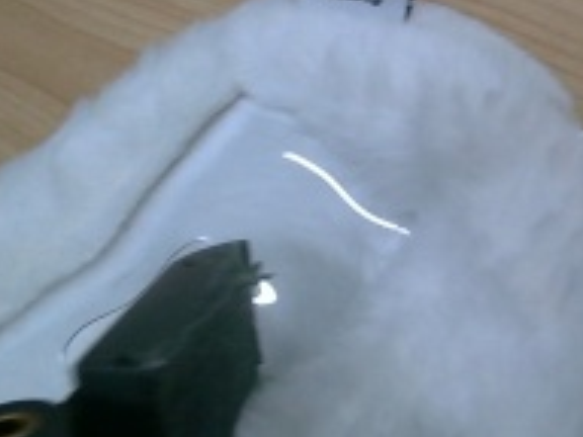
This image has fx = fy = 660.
- In this image, which is closer: the surface at (411, 362) or the surface at (274, 162)?
- the surface at (411, 362)
- If I'm looking through this camera, how far away is the surface at (326, 223) in millimeters?
- ~115 mm
- Say the depth of the surface at (22, 1). Use millimeters.
- ~210 mm
